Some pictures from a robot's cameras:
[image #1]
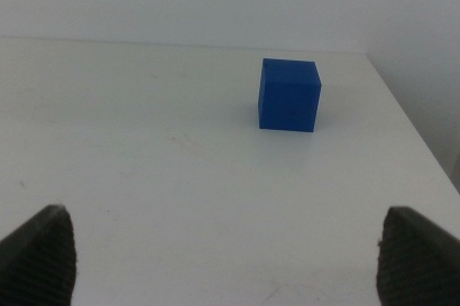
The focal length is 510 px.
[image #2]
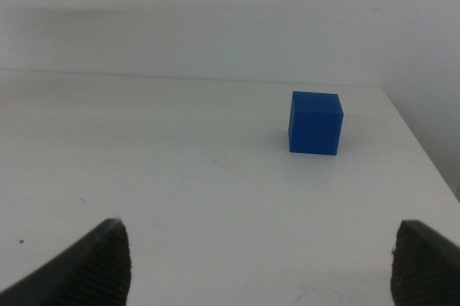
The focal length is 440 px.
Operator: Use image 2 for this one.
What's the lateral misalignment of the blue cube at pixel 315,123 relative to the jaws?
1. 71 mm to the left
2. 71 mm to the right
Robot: 2.
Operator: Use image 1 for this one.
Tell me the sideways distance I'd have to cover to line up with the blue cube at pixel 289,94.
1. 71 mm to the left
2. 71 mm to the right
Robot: 2.
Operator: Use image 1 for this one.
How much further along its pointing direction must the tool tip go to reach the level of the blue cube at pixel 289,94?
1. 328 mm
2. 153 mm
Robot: 1.
